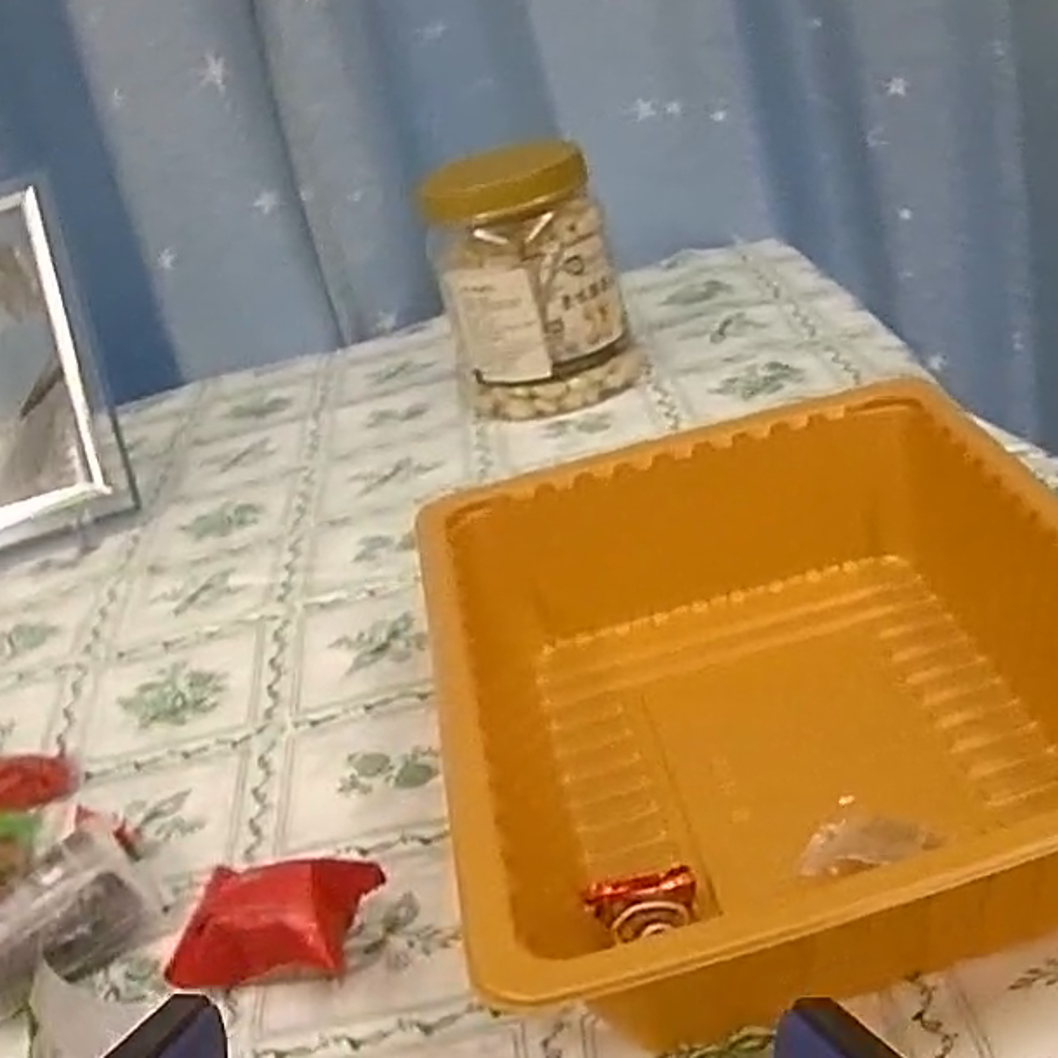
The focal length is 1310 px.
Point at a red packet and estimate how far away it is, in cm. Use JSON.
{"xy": [266, 923], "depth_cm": 38.4}
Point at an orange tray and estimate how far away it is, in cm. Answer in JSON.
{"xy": [700, 641], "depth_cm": 49.8}
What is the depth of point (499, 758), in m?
0.38
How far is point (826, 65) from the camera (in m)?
0.91
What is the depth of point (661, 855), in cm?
40.7
